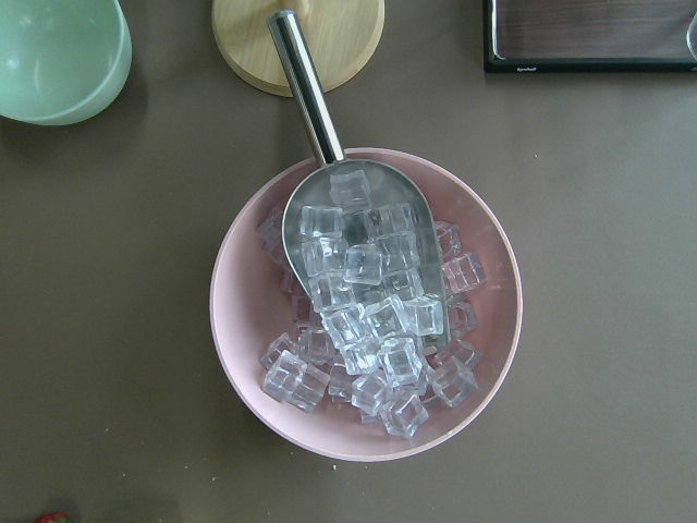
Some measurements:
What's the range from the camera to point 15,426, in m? 0.416
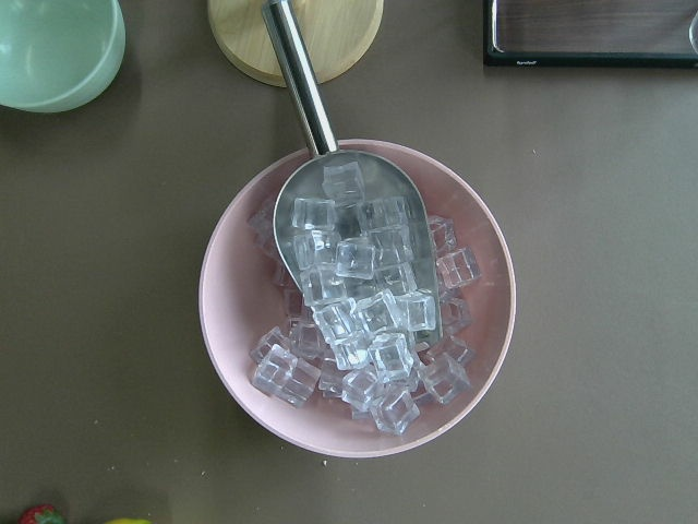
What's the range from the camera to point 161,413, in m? 0.408
